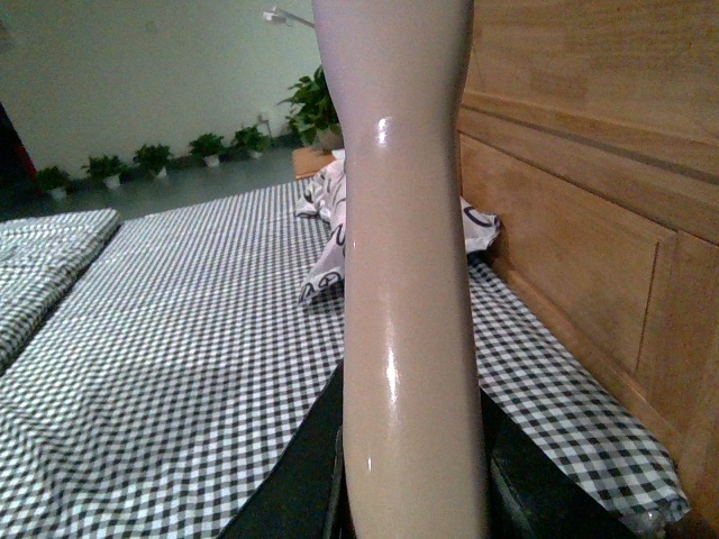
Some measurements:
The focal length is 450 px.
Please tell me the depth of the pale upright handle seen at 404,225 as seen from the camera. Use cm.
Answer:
8.3 cm
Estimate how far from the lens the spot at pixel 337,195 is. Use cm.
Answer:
101.6 cm
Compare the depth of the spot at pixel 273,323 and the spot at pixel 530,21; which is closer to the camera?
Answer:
The spot at pixel 530,21
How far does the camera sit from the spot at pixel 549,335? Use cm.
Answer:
68.9 cm
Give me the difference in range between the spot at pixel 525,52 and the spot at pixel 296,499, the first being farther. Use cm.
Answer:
54.7 cm
